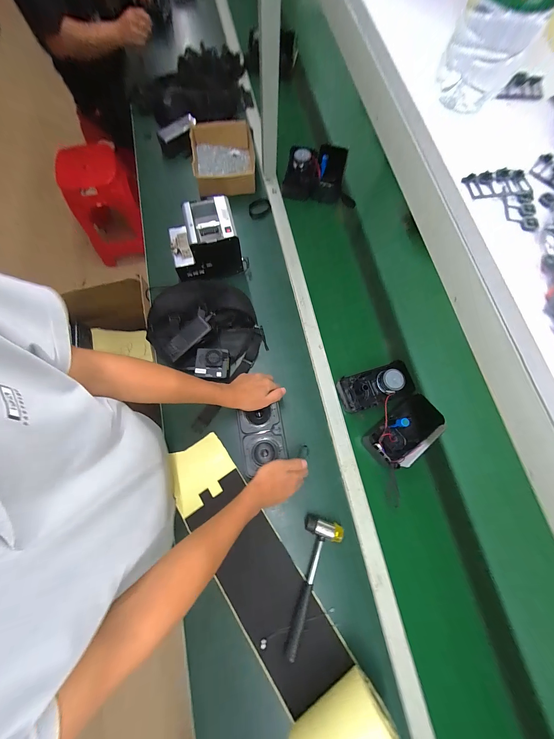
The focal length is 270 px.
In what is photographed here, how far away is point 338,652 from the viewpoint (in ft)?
1.71

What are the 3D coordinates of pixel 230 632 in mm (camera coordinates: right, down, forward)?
(-89, 500, 507)

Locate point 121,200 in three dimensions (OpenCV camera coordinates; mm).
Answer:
(-755, -821, 1299)

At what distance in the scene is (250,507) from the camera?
1.511ft

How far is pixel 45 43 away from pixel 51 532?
1.96m

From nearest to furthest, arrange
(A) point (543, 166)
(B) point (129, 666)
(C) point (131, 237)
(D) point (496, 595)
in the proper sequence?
(A) point (543, 166) → (B) point (129, 666) → (D) point (496, 595) → (C) point (131, 237)

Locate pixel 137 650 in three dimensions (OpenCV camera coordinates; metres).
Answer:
(-0.145, 0.291, 0.277)

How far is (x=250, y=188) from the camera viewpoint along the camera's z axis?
0.84m

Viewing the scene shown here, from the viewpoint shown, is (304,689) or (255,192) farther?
(255,192)

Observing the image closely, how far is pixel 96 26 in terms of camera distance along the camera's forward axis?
1.03m

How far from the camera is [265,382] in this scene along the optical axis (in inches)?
22.31

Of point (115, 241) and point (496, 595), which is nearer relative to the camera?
point (496, 595)

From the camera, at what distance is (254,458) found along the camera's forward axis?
550 millimetres

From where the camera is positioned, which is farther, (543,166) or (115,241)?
(115,241)

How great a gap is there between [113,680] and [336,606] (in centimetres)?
45.9

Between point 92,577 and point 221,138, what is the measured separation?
1.18m

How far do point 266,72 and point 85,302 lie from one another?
0.86 metres

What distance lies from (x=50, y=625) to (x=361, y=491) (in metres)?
0.57

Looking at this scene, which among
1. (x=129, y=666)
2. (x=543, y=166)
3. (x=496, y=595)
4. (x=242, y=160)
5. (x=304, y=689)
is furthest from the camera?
(x=242, y=160)

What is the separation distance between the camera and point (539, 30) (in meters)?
0.20

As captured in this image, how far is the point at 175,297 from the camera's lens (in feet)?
2.34

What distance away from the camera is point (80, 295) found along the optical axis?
0.91m

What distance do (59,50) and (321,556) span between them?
211.3cm
